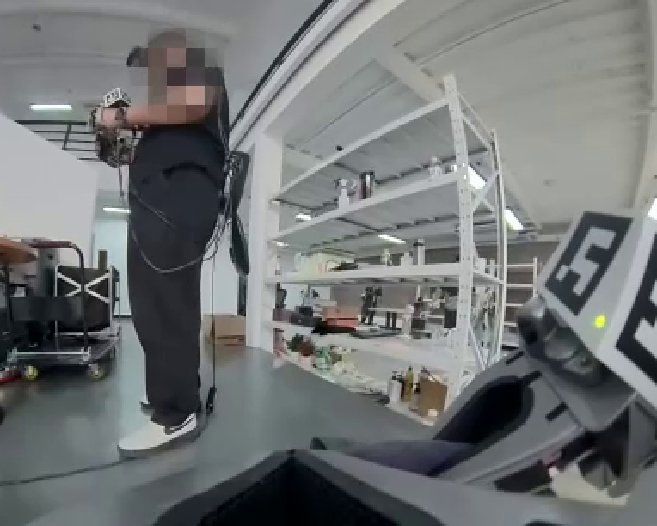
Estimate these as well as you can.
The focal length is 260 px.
what depth is the standing person at (171, 222) at
Tell me briefly.
75.9 cm, roughly.

what depth is the cloth at (396, 458) at
Tell me briefly.
13.0 cm, roughly.

what depth is pixel (327, 361) at
Tell me briefly.
231.8 cm, roughly.

what depth is pixel (312, 422) at
Tell me briefly.
99.7 cm, roughly.

what depth is pixel (272, 399) at
Tell me briefly.
121.5 cm, roughly.

what depth is pixel (172, 188) at
Tell me briefly.
78.2 cm, roughly.

